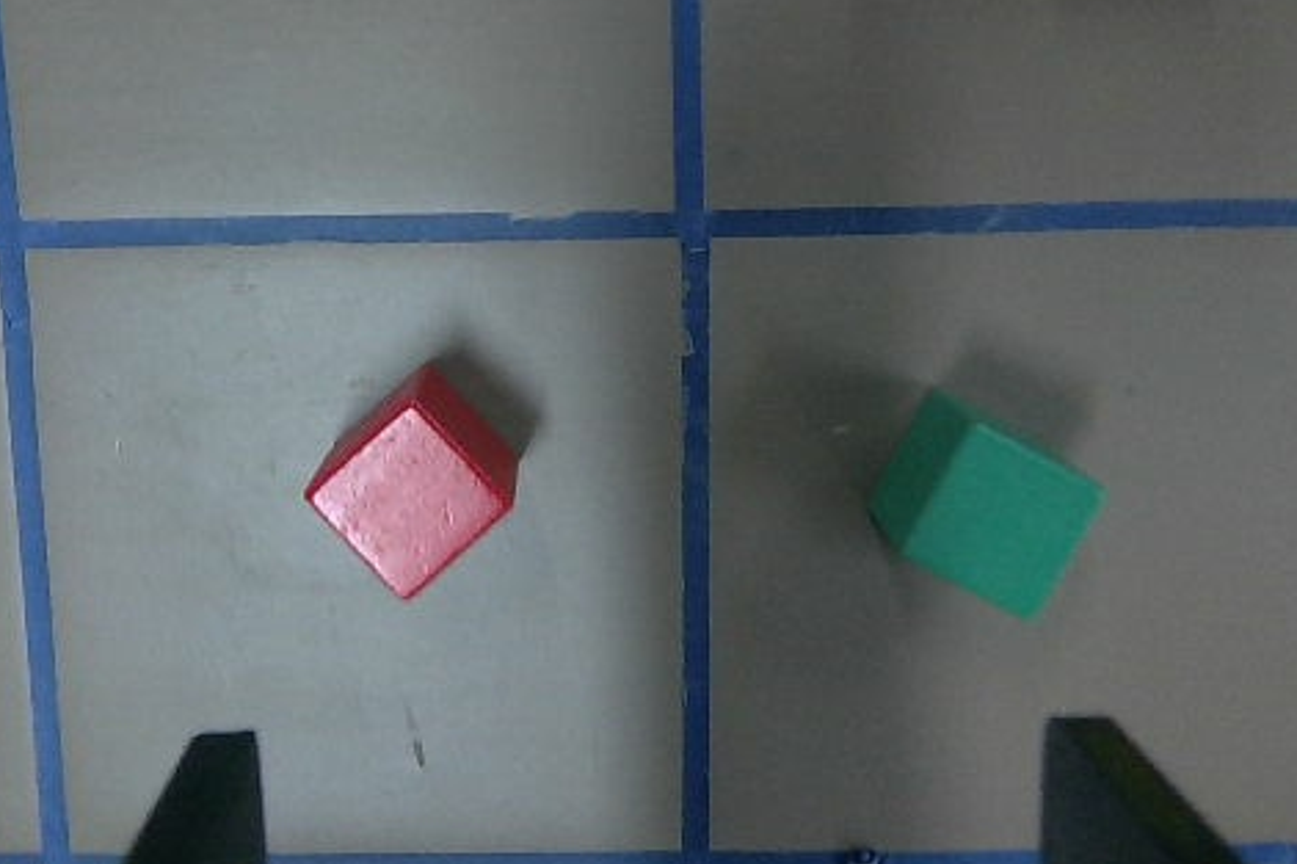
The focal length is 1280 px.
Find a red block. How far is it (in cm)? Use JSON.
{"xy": [420, 478], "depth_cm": 40.9}
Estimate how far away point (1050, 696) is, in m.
0.47
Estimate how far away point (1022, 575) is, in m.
0.41
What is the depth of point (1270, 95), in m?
0.43
